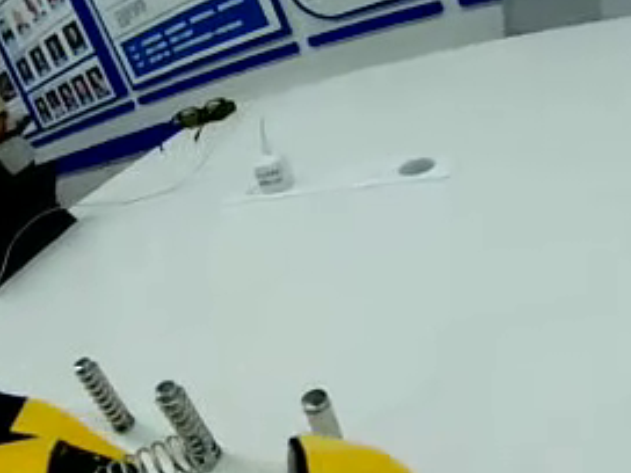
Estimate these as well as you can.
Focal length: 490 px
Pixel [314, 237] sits 0.451 m from the camera.
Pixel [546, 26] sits 1.419 m from the camera.
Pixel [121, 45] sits 2.660 m from the camera.
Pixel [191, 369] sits 0.327 m from the camera.
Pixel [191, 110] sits 1.118 m from the camera.
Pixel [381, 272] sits 0.364 m from the camera.
